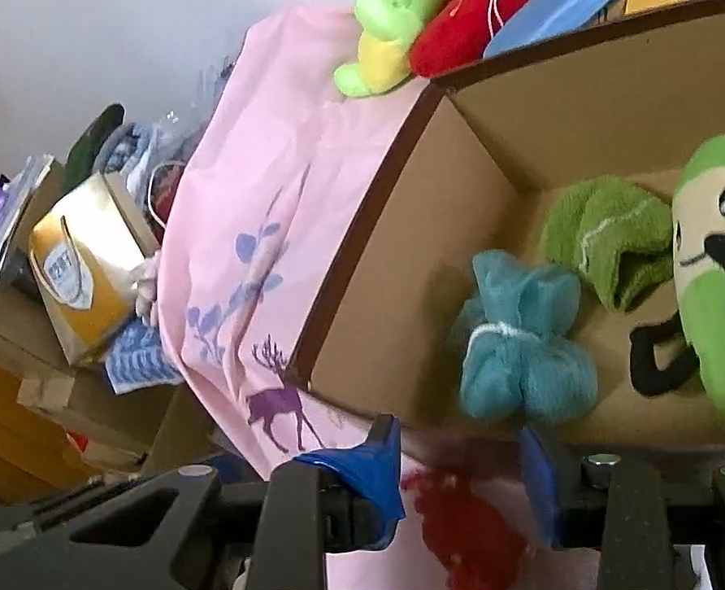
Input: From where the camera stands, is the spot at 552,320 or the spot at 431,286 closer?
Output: Looking at the spot at 552,320 and the spot at 431,286, what sits nearer the lens is the spot at 552,320.
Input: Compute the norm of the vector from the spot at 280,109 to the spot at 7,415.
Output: The actual distance between the spot at 280,109 and the spot at 7,415 is close to 197.7 cm.
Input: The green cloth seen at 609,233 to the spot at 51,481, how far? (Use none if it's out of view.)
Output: The actual distance between the green cloth seen at 609,233 and the spot at 51,481 is close to 242.8 cm.
